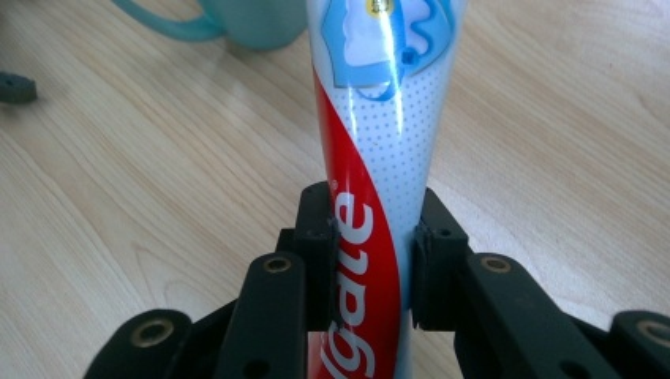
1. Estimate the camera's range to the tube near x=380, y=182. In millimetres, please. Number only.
74
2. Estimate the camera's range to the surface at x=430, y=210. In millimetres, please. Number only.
85
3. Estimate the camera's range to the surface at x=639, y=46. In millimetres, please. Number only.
183
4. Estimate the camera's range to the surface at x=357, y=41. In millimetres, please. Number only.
66
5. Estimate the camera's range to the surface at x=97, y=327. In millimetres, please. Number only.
183
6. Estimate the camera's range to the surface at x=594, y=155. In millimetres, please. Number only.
171
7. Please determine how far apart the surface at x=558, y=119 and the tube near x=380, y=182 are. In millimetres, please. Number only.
154
